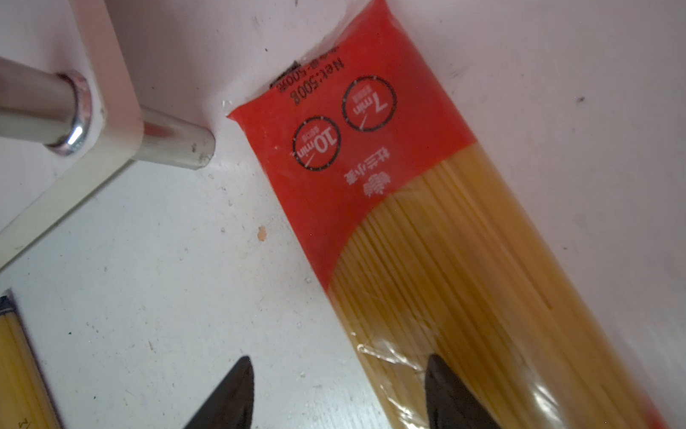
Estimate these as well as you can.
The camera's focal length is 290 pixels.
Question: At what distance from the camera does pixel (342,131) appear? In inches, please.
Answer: 4.4 in.

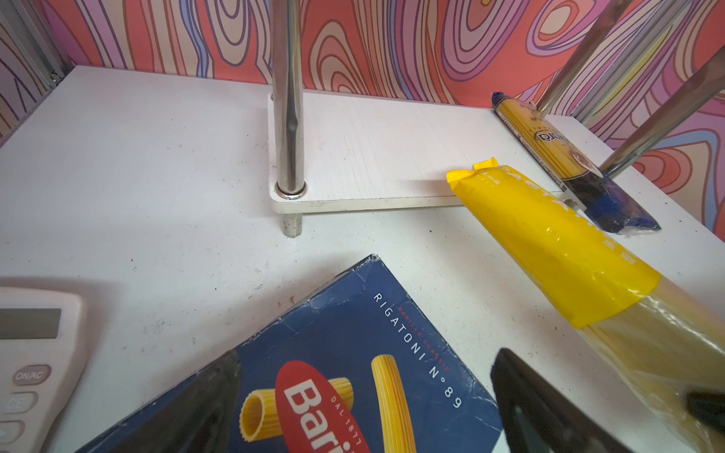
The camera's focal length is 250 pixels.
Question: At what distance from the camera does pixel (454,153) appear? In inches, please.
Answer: 13.8 in.

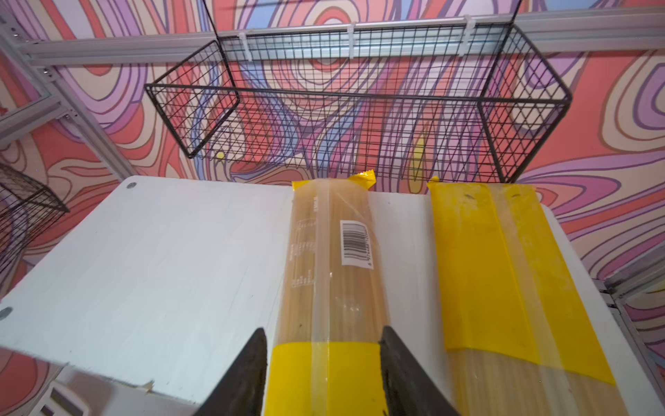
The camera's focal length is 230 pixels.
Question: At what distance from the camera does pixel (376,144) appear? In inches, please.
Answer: 17.2 in.

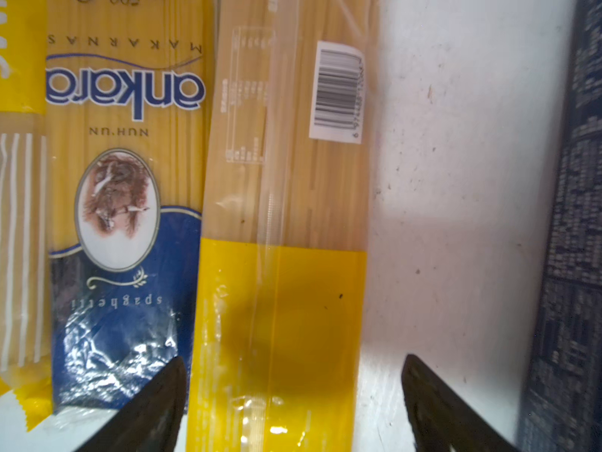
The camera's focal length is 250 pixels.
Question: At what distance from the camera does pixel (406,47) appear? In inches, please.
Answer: 5.4 in.

